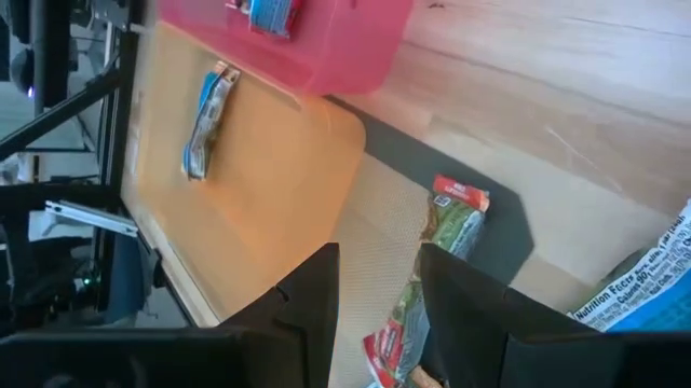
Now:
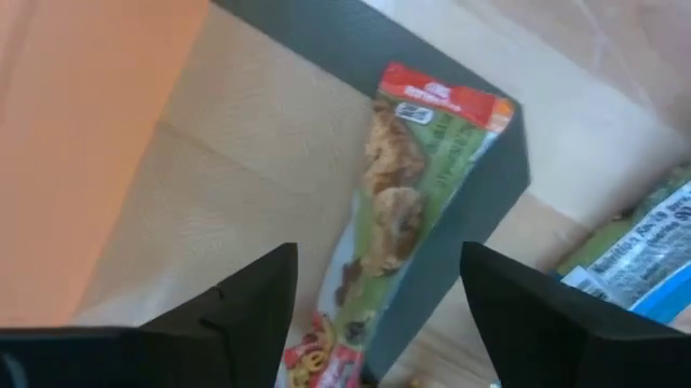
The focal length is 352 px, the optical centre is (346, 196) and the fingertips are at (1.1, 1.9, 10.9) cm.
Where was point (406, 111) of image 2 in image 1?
[438, 200]
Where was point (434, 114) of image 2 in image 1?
[450, 201]
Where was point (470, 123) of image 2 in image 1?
[468, 206]
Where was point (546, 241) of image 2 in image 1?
[557, 293]
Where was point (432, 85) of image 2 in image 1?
[456, 185]
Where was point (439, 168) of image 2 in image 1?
[443, 230]
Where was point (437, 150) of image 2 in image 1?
[444, 220]
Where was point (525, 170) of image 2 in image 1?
[528, 236]
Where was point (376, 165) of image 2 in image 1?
[421, 228]
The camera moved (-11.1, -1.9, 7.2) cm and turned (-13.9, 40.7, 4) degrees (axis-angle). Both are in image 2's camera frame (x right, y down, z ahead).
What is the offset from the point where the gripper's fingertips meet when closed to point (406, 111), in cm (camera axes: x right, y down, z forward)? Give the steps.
Same point in image 1: (438, 200)
Lens distortion: small
Corrected for the turn = (438, 200) rotated by (13.9, -40.7, -4) degrees = (168, 109)
Disparity in x = 168 − 406 = -238 px
Pixels from centre = 168 − 346 = -178 px
Depth = (focal length × move right − pixels from centre × move ahead) ÷ disparity = (352 × (-11.1) − (-178) × 7.2) ÷ (-238) = (-3907.2 − (-1281.6)) ÷ (-238) = -2625.6 ÷ (-238) = 11.0 cm
Right of the camera = (x − centre x) × depth ÷ focal length = (406 − 346) × 11.0 ÷ 352 = 1.9 cm
Down from the camera = (y − centre y) × depth ÷ focal length = (111 − 196) × 11.0 ÷ 352 = -2.7 cm
Offset = (right, down, depth) − fingertips = (1.9, -2.7, 11.0) − (1.1, 1.9, 10.9) = (0.8, -4.6, 0.1) cm
Is that point where the fingertips would close? no
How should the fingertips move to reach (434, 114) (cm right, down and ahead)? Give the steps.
Same point in image 1: (450, 201)
Lens distortion: small
Corrected for the turn = (450, 201) rotated by (13.9, -40.7, -4) degrees = (182, 110)
Disparity in x = 182 − 434 = -252 px
Pixels from centre = 182 − 346 = -164 px
Depth = (focal length × move right − pixels from centre × move ahead) ÷ disparity = (352 × (-11.1) − (-164) × 7.2) ÷ (-252) = (-3907.2 − (-1180.8)) ÷ (-252) = -2726.4 ÷ (-252) = 10.8 cm
Right of the camera = (x − centre x) × depth ÷ focal length = (434 − 346) × 10.8 ÷ 352 = 2.7 cm
Down from the camera = (y − centre y) × depth ÷ focal length = (114 − 196) × 10.8 ÷ 352 = -2.5 cm
Offset = (right, down, depth) − fingertips = (2.7, -2.5, 10.8) − (1.1, 1.9, 10.9) = (1.6, -4.4, -0.1) cm
Is that point where the fingertips would close? no
